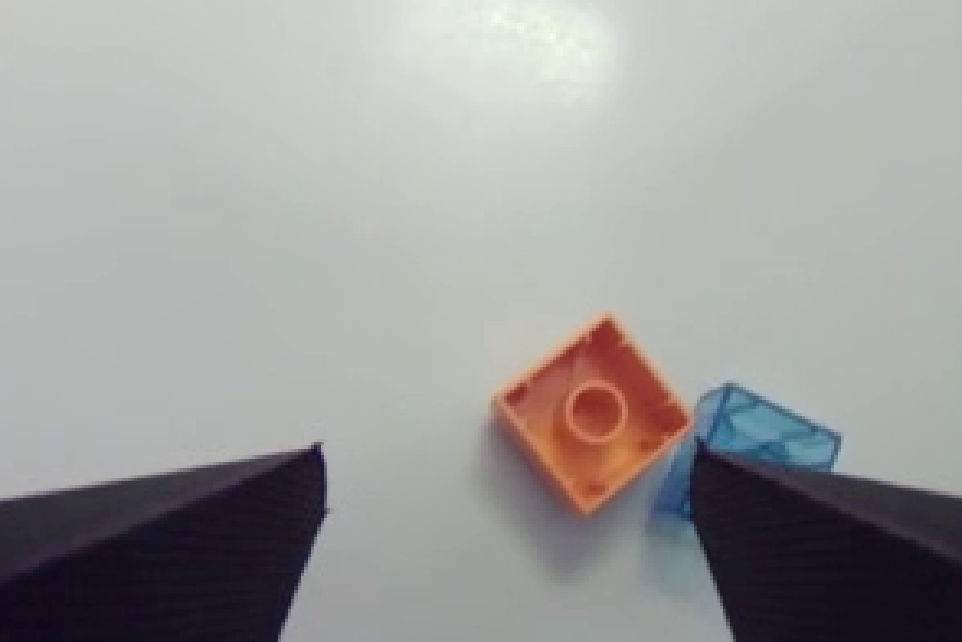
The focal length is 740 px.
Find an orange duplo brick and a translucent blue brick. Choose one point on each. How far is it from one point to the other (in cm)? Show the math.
Orange duplo brick: at (590, 411), depth ≈ 15.8 cm
Translucent blue brick: at (744, 427), depth ≈ 15.8 cm
Offset across the image ≈ 3.6 cm
Depth offset = 15.8 − 15.8 = 0.0 cm
Straight-line distance = √(offset across the image² + depth offset²) = √(3.6² + 0.0²) = 3.6 cm
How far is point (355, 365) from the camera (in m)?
0.17
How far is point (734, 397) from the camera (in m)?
0.16
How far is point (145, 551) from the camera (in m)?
0.06
